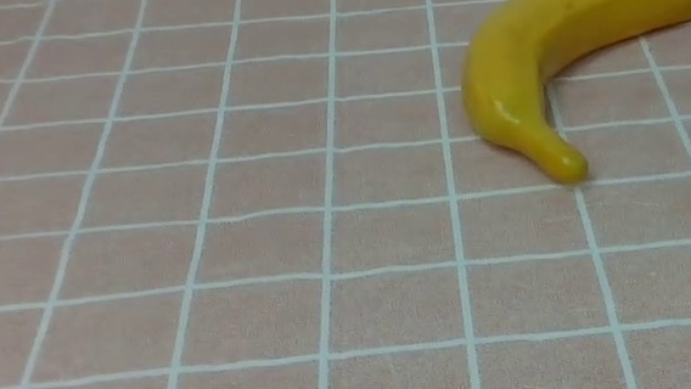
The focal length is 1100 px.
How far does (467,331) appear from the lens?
31.1 centimetres

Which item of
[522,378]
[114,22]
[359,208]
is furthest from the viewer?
[114,22]

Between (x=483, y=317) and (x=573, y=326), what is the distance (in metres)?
0.026

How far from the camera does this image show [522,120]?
0.362 metres

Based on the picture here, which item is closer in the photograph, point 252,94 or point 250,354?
point 250,354

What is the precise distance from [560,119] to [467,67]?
3.8cm

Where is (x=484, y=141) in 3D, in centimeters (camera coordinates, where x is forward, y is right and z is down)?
(38.3, 4.9, -1.9)

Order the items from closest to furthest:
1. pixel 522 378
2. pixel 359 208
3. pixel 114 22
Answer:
pixel 522 378, pixel 359 208, pixel 114 22

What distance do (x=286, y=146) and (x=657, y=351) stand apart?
0.513ft

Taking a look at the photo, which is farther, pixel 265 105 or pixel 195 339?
pixel 265 105

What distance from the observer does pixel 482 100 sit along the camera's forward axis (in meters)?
0.375

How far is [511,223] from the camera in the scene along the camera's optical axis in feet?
1.137

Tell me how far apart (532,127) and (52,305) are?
0.160 meters

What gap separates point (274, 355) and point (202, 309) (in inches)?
1.23

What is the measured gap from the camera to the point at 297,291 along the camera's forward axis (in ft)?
1.088

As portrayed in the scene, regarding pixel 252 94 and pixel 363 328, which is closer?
pixel 363 328

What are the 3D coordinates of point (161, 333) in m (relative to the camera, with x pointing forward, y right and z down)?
(0.324, -0.053, 0.040)

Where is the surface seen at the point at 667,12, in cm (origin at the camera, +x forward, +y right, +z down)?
(43.2, 12.9, -7.3)

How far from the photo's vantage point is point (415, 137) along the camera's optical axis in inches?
15.30

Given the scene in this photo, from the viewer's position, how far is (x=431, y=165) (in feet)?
1.229

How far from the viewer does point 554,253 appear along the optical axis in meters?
0.333

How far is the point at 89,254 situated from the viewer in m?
0.356

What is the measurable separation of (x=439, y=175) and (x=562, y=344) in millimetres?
89
